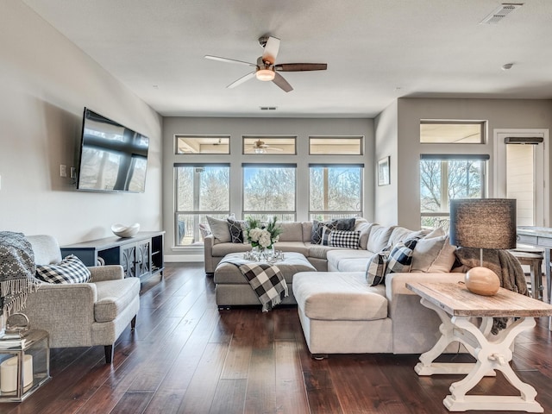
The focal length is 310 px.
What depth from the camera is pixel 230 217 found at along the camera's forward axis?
5488 millimetres

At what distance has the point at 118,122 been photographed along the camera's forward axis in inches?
177

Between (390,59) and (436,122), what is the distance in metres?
2.19

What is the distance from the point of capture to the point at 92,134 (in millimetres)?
3416

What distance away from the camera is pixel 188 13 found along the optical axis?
9.31 ft

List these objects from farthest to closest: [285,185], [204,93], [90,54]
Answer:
1. [285,185]
2. [204,93]
3. [90,54]

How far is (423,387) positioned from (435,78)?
13.4ft

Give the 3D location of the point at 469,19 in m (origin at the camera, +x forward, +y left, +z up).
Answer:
(2.96, -1.83, 1.78)

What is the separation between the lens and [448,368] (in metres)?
2.11

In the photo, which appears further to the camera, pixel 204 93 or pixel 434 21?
pixel 204 93

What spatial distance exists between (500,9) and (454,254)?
7.33 feet

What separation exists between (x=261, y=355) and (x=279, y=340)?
31 centimetres

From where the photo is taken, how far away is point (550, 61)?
3867 mm

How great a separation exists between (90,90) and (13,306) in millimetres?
2791

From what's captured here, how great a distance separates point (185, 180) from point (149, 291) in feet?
9.38

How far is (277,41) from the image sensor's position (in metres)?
2.95

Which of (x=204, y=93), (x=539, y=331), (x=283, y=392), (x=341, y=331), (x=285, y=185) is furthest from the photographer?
(x=285, y=185)

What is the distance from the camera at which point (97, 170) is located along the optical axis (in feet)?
11.8

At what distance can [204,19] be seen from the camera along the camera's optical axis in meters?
2.94

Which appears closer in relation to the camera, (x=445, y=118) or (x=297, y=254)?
(x=297, y=254)

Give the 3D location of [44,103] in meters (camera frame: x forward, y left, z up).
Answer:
(3.01, 2.23, 1.00)

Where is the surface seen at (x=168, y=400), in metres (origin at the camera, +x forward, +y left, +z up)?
(1.82, 0.63, -1.13)

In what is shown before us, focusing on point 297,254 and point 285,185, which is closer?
point 297,254
